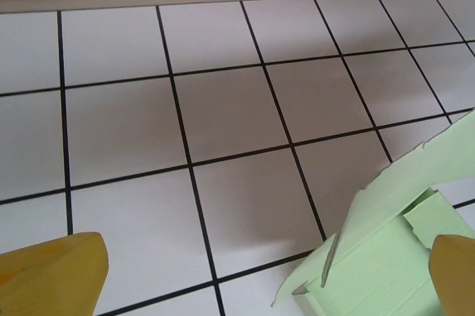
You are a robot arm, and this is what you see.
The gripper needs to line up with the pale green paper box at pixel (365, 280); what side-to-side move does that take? 0.086 m to the right
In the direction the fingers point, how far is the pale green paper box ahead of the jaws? 0.125 m
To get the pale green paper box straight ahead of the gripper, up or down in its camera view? down
